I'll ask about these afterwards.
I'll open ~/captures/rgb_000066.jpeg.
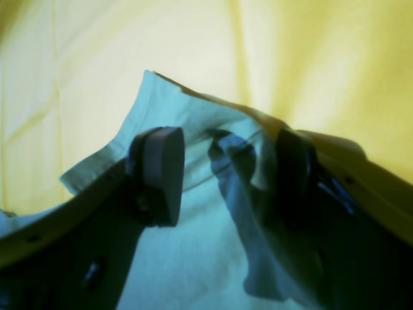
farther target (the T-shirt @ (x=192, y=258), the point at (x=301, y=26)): The T-shirt @ (x=192, y=258).
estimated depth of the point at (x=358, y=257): 6.3 centimeters.
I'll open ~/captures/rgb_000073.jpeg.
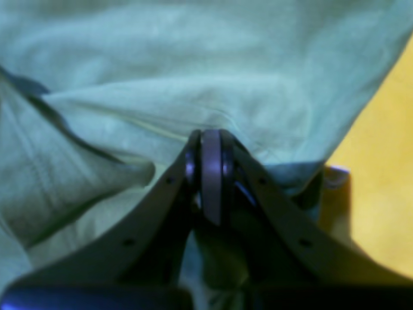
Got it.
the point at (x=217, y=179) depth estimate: 8.9 centimeters.
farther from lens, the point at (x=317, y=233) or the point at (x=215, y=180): The point at (x=215, y=180).
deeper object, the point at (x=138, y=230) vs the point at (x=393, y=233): The point at (x=393, y=233).
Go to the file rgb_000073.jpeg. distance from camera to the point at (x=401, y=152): 10.8 centimeters.
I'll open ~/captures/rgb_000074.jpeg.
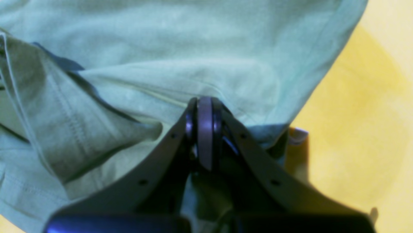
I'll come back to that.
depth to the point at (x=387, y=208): 11.3 centimeters.
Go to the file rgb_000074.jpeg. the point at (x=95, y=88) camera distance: 12.8 centimeters.
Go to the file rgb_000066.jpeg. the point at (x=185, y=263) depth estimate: 15.4 centimeters.
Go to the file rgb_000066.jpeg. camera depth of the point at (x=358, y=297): 6.4 centimeters.
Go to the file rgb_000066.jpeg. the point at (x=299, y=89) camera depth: 11.8 centimeters.
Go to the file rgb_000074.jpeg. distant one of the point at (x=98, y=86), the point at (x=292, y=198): The point at (x=98, y=86).
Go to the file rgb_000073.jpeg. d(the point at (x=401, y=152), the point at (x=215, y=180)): 9.2 centimeters.
